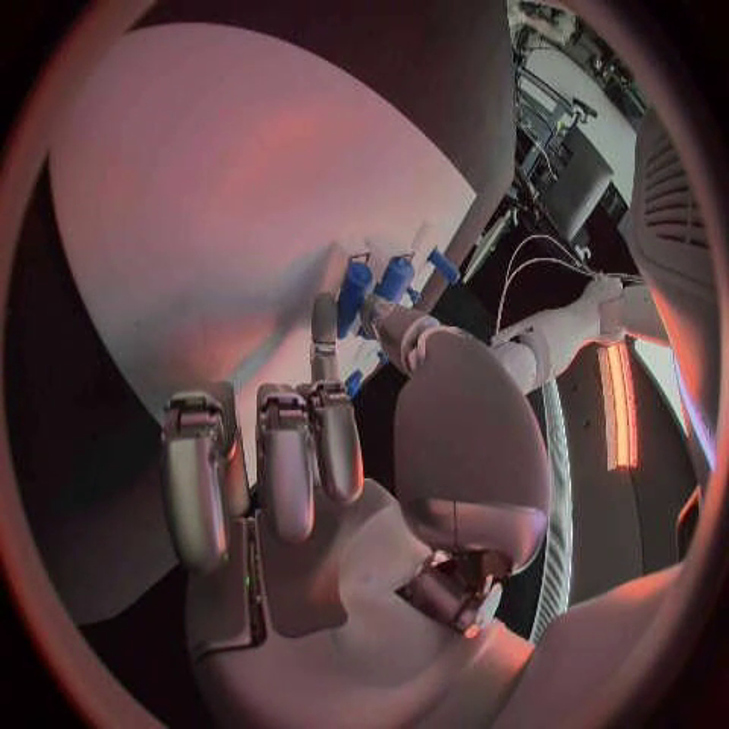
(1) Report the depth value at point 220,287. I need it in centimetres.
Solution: Approximately 6.9 centimetres.
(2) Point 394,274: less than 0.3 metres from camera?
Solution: Yes.
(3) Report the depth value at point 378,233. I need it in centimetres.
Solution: Approximately 13.2 centimetres.
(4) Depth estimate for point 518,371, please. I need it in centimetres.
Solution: Approximately 27.7 centimetres.
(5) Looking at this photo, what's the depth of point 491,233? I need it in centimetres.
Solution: Approximately 129.2 centimetres.
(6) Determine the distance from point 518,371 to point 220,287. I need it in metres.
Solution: Approximately 0.380 metres.
